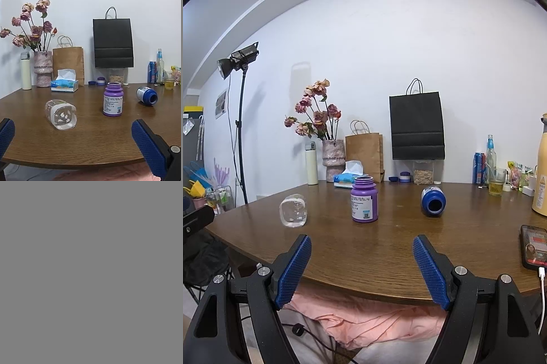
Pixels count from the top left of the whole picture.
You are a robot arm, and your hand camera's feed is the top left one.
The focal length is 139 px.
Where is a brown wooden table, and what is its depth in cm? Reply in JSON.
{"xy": [91, 145], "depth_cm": 26.5}
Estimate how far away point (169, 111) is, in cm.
39.7
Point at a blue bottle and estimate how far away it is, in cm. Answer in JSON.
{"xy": [146, 94], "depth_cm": 46.6}
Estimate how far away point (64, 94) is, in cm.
72.7
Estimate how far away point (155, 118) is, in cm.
35.8
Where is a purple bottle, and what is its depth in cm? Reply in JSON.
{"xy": [113, 99], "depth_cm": 39.7}
